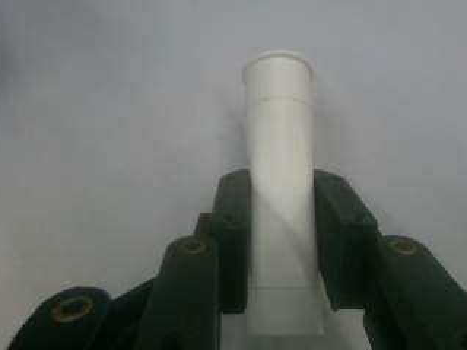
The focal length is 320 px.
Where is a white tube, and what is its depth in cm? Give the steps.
Position in the image: (283, 309)
Endpoints: (251, 194), (312, 192)
Apparent span = √((312 − 251)² + (194 − 192)²) = 61 px
True span ≈ 1.6 cm
Distance = focal length × true span / apparent span = 320 × 1.6 / 61 = 8.4 cm
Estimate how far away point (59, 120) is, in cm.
14.3
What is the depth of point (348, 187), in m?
0.083
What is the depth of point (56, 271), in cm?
11.5
